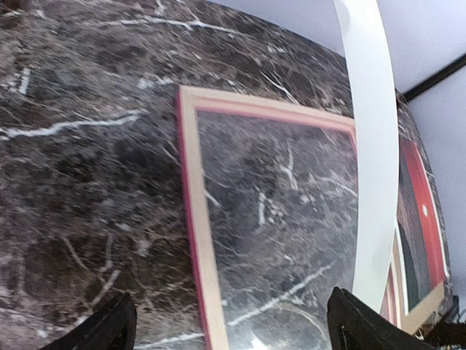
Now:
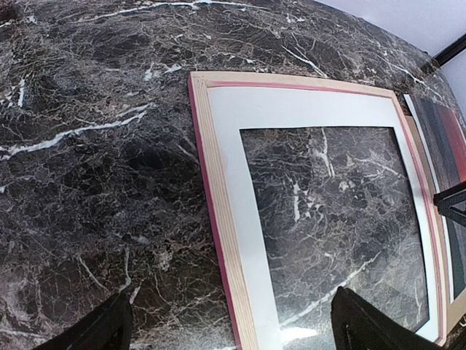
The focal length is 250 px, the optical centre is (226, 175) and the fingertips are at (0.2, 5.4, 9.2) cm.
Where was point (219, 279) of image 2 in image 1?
[190, 269]
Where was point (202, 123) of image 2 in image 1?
[186, 132]
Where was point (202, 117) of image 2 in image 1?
[186, 127]
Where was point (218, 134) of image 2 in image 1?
[199, 143]
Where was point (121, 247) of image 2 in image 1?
[105, 232]
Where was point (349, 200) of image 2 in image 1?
[309, 212]
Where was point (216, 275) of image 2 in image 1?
[188, 265]
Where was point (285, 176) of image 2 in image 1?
[253, 185]
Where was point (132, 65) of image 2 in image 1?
[129, 72]
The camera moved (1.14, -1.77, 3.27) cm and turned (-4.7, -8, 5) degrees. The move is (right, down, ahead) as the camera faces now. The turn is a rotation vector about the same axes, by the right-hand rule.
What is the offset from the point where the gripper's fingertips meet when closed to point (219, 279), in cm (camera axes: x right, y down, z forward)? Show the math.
Same point in image 1: (190, 269)
Lens distortion: small
Without the rotation = (190, 269) rotated by (4.7, 8, -5) degrees = (233, 247)
Disparity in y = 247 - 279 = -32 px
Pixels from centre = 247 - 175 = 72 px
Depth = (focal length * move down - pixels from centre * move ahead) / disparity = (250 * (-1.77) - 72 * 3.27) / (-32) = (-442.5 - 235.44) / (-32) = -677.94 / (-32) = 21.2 cm
Right of the camera: about -0.7 cm
Down from the camera: about 9.3 cm
Offset = (right, down, depth) - fingertips = (-0.7, 9.3, 21.2) - (0.2, 5.4, 9.2) = (-0.9, 3.9, 12.0) cm
Between the fingers? no
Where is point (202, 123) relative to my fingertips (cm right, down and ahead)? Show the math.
Same point in image 1: (186, 132)
Lens distortion: small
Without the rotation = (186, 132) rotated by (4.7, 8, -5) degrees = (216, 113)
Disparity in x = 216 - 202 = 14 px
Pixels from centre = 216 - 226 = -10 px
Depth = (focal length * move right - pixels from centre * move ahead) / disparity = (250 * 1.14 - (-10) * 3.27) / 14 = (285 - (-32.7)) / 14 = 317.7 / 14 = 22.7 cm
Right of the camera = (x - centre x) * depth / focal length = (202 - 226) * 22.7 / 250 = -2.2 cm
Down from the camera = (y - centre y) * depth / focal length = (123 - 175) * 22.7 / 250 = -4.7 cm
Offset = (right, down, depth) - fingertips = (-2.2, -4.7, 22.7) - (0.2, 5.4, 9.2) = (-2.4, -10.1, 13.5) cm
Between the fingers? no
